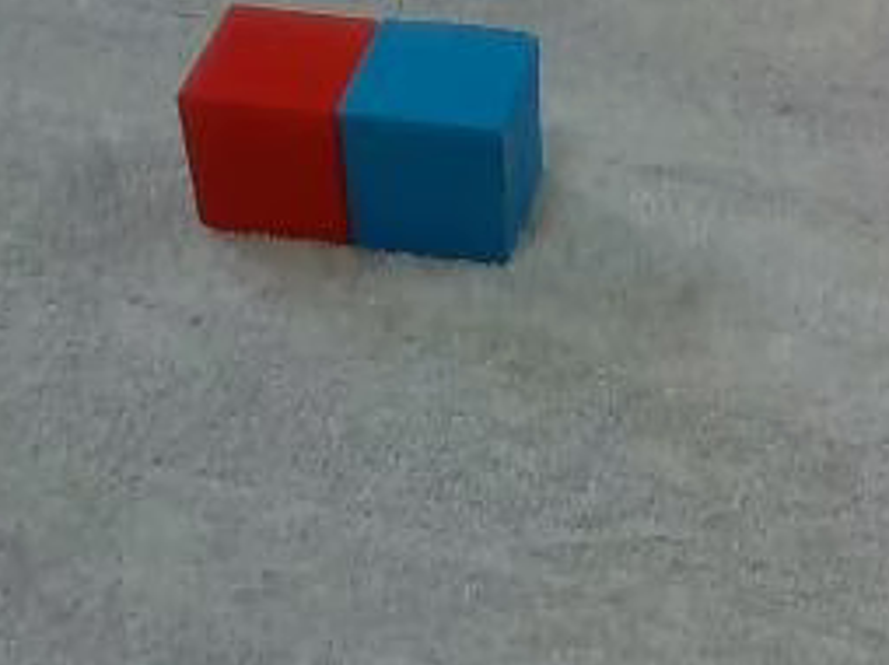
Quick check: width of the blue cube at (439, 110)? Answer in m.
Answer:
It's about 0.049 meters across.
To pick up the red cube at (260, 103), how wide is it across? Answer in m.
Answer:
Somewhere near 0.038 meters.
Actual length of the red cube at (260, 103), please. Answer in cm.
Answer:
Roughly 5.4 centimeters.
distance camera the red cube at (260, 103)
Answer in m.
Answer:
0.500 meters or so.
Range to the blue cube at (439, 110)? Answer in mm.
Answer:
Looks like 494 millimeters.
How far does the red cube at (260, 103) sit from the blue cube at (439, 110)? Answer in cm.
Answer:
That's roughly 4.3 centimeters.
